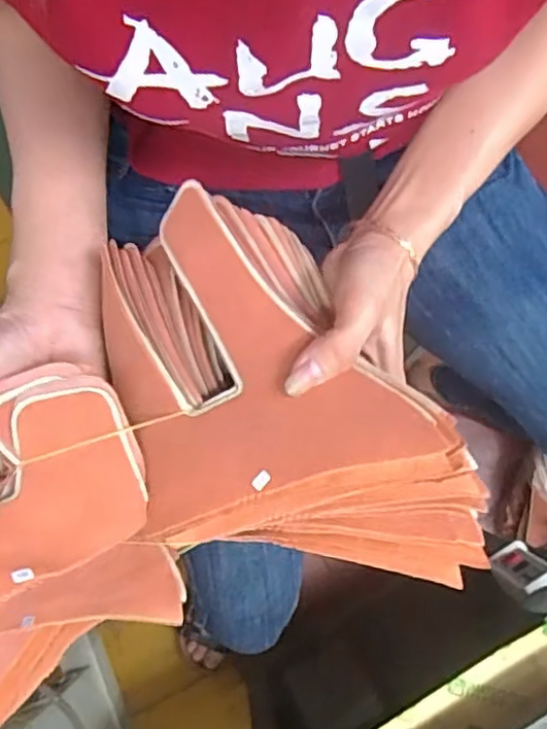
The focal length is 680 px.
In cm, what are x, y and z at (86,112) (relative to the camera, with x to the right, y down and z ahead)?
(-10.9, -14.6, 40.5)

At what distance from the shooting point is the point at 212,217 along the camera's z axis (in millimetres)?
368

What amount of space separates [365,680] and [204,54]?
0.762 metres

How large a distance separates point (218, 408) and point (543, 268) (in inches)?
13.58

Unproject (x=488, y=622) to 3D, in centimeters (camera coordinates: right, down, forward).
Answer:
(25.8, 30.9, 79.5)

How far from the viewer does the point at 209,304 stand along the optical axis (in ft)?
1.171

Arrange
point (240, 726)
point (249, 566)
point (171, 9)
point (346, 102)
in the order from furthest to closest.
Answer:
point (240, 726) → point (249, 566) → point (346, 102) → point (171, 9)

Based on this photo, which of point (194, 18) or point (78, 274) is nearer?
point (194, 18)

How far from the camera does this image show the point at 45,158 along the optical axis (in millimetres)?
389

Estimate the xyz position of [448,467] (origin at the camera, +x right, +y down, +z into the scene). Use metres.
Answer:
(0.077, 0.046, 0.296)

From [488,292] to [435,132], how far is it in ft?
0.613

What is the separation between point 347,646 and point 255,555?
37.4 cm

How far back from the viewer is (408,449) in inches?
11.44

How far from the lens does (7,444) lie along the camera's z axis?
1.075 feet

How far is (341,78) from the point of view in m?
0.318

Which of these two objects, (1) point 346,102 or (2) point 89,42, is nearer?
(2) point 89,42

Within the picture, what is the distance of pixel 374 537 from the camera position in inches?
12.44

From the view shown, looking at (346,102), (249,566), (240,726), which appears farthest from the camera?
(240,726)

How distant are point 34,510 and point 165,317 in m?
0.119

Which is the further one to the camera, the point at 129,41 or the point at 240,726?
the point at 240,726

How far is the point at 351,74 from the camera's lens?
12.42 inches

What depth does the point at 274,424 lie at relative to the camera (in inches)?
12.50

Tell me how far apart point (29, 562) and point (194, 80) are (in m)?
0.225
